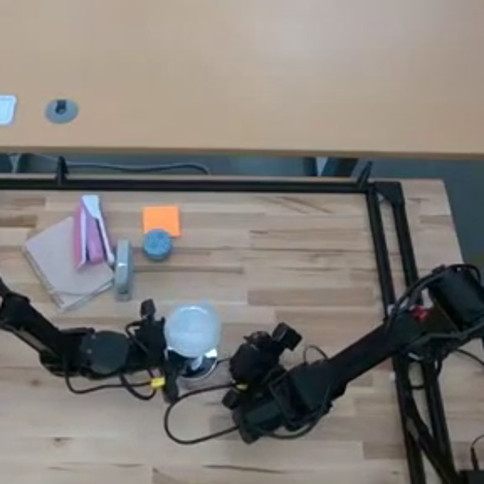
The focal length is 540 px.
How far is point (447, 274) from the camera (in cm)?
69.5
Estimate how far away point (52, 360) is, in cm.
87.6
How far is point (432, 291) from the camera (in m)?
0.702
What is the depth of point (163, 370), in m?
0.931
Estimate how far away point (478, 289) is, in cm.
67.4
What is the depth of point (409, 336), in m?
0.677
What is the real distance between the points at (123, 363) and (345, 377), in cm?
36.2
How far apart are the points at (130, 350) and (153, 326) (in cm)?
6.7
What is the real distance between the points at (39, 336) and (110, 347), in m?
0.109
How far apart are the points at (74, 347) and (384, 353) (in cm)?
48.7
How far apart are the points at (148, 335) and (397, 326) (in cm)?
38.1
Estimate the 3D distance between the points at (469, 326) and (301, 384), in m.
0.241
